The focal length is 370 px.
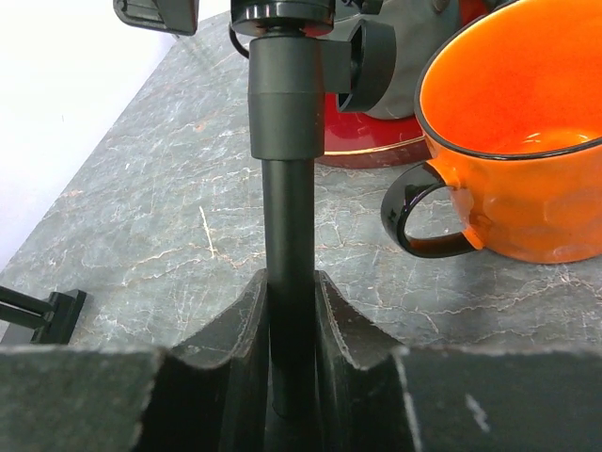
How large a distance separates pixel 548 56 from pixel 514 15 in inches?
1.01

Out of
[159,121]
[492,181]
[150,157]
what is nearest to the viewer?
[492,181]

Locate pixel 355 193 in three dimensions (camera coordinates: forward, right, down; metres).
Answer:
(0.257, 0.039, -0.023)

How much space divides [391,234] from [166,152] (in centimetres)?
36.2

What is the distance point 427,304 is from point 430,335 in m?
0.02

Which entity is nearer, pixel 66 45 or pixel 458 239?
pixel 458 239

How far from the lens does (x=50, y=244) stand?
1.560 feet

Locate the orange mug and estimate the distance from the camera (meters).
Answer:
(527, 217), 0.139 meters

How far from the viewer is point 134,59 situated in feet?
2.24

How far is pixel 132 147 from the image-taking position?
0.51 m

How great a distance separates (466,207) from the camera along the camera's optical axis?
16.0 centimetres

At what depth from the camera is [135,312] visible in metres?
0.31

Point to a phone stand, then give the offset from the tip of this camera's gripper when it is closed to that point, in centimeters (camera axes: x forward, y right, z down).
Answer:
(287, 122), offset (-5.1, -0.1, -4.8)

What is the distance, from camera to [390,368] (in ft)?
0.11

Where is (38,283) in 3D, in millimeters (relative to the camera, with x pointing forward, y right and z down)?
(433, -311, 68)

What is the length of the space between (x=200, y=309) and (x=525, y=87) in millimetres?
244

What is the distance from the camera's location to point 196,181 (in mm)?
372

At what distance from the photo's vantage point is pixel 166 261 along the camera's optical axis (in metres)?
0.33

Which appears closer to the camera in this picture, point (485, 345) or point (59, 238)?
point (485, 345)
